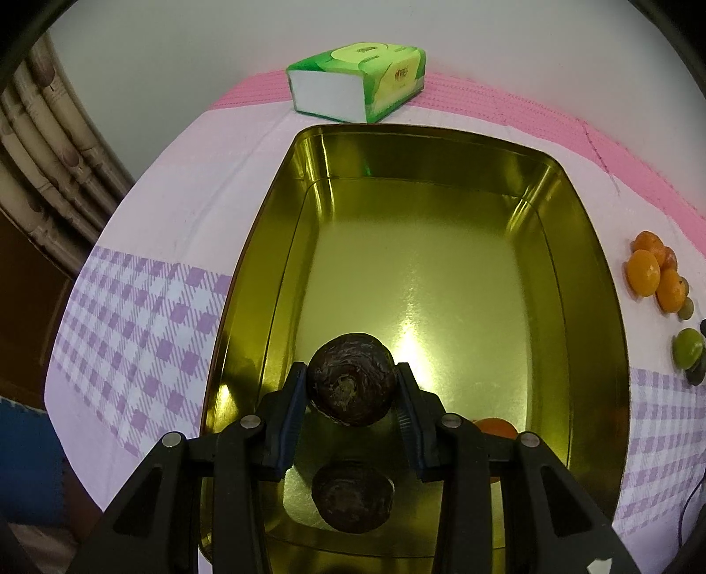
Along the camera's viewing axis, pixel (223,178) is 20.3 cm out.
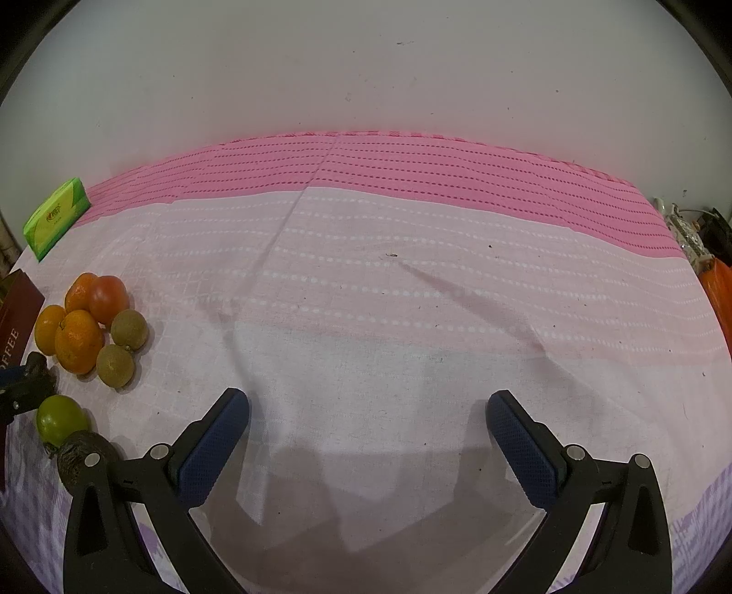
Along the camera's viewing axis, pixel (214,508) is 8.2 cm out.
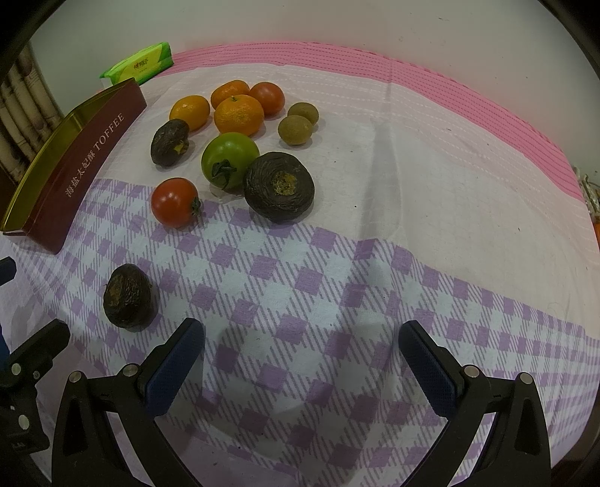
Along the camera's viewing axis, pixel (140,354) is 10.2 cm out.
